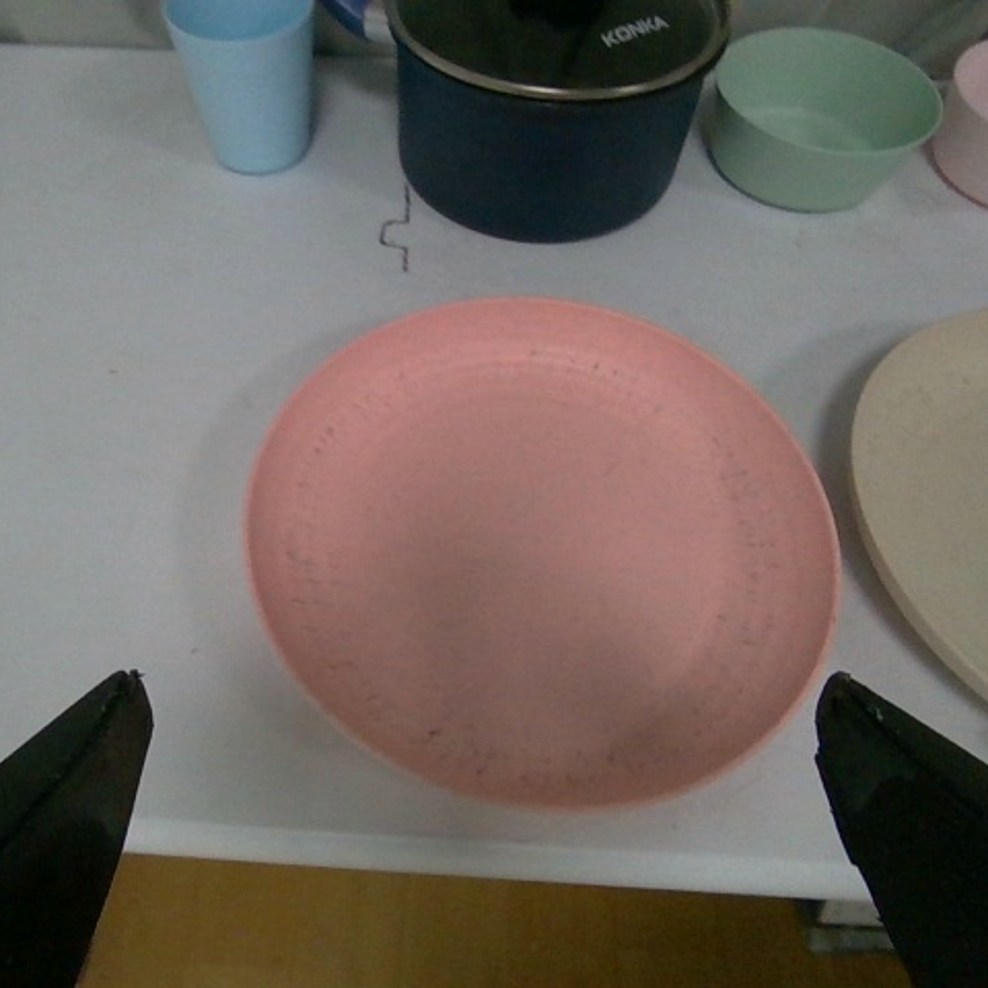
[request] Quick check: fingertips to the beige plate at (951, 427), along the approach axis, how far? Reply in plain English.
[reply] Ignoring sideways offset, the beige plate at (951, 427) is ahead of the fingertips along the tool axis by 25.6 cm.
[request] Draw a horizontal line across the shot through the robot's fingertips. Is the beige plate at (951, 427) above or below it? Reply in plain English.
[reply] The beige plate at (951, 427) appears above the robot's fingertips in the shot.
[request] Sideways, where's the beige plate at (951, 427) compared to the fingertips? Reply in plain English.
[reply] Measured sideways from the fingers, the position of the beige plate at (951, 427) is 24.3 cm right.
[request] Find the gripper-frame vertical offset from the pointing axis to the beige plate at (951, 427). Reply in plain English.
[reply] The up/down move of the end effector in its own frame that lines it up with the beige plate at (951, 427) is 8.2 cm down.
